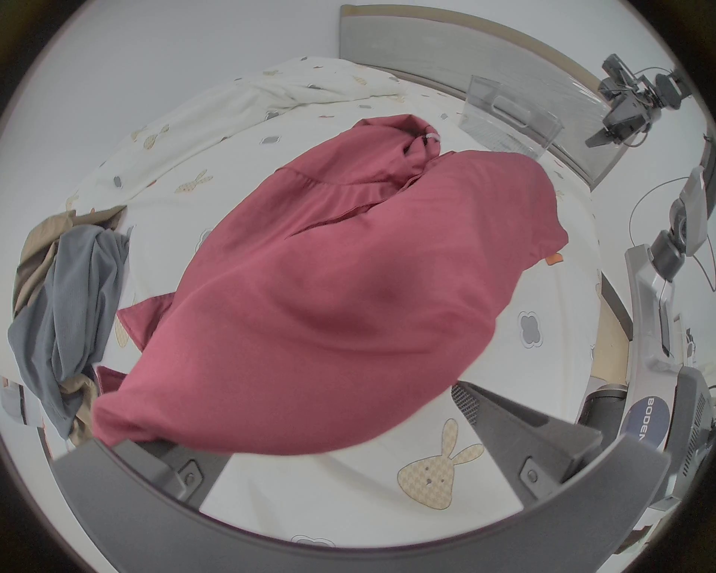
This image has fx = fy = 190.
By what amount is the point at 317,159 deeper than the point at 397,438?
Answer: 4.8cm more distance.
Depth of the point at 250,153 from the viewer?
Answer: 29.4cm from the camera.
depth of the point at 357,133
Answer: Roughly 19.7cm from the viewpoint.
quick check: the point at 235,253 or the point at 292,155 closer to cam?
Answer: The point at 235,253.
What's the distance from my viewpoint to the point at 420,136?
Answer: The depth is 19.3cm.
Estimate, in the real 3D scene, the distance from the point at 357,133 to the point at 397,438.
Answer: roughly 32.3cm
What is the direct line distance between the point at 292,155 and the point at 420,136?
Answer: 21.5cm
